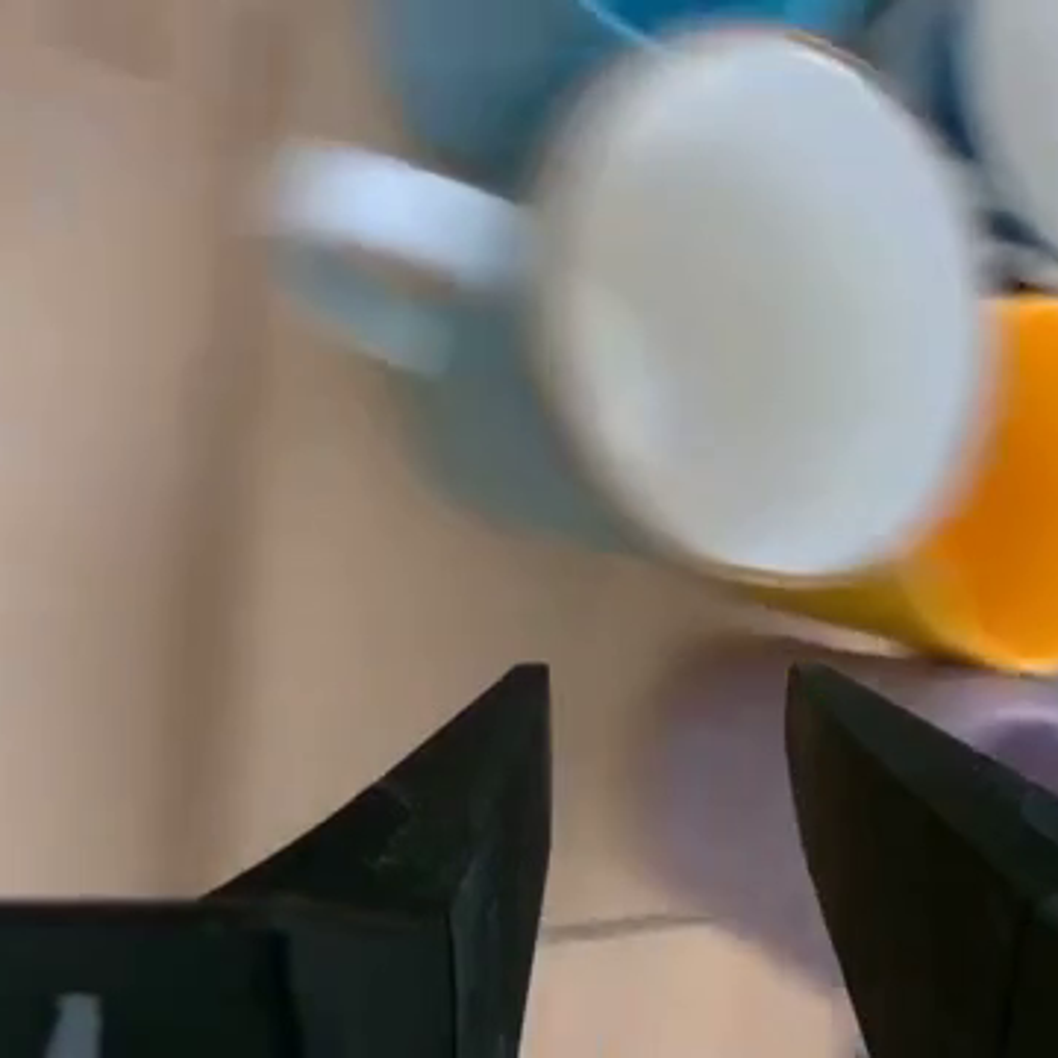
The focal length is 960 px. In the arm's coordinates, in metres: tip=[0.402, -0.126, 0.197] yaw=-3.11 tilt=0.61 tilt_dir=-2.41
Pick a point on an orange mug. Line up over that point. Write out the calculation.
Orange mug: at (1024, 589)
Spot straight below the gripper: (344, 618)
Error right in the picture ≈ 0.151 m
Error up in the picture ≈ 0.008 m
Picture right, in the arm's axes = (cos(yaw), sin(yaw)) = (cos(-3.11), sin(-3.11)) = (-1.000, -0.032)
Picture up, in the arm's axes = (-sin(yaw), cos(yaw)) = (0.032, -1.000)
Move = error right · picture right + error up · picture up = 0.151 · (-1.000, -0.032) + 0.008 · (0.032, -1.000) = (-0.151, -0.013) m
Goal = tip + move = (0.402, -0.126) + (-0.151, -0.013) = (0.251, -0.139) m
Distance to move = √((-0.151)² + (-0.013)²) = 0.152 m
Already lined up (within 0.02 m)? 0.152 ≥ 0.02, so no
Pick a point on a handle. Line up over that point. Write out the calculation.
Handle: at (404, 245)
Spot straight below the gripper: (344, 618)
Error right in the picture ≈ -0.015 m, ignoring height (the point only appears right of the landing spot because of the viewpoint)
Error up in the picture ≈ 0.067 m
Picture right, in the arm's axes = (cos(yaw), sin(yaw)) = (cos(-3.11), sin(-3.11)) = (-1.000, -0.032)
Picture up, in the arm's axes = (-sin(yaw), cos(yaw)) = (0.032, -1.000)
Move = error right · picture right + error up · picture up = -0.015 · (-1.000, -0.032) + 0.067 · (0.032, -1.000) = (0.017, -0.067) m
Goal = tip + move = (0.402, -0.126) + (0.017, -0.067) = (0.419, -0.193) m
Distance to move = √(0.017² + (-0.067)²) = 0.069 m
Already lined up (within 0.02 m)? 0.069 ≥ 0.02, so no
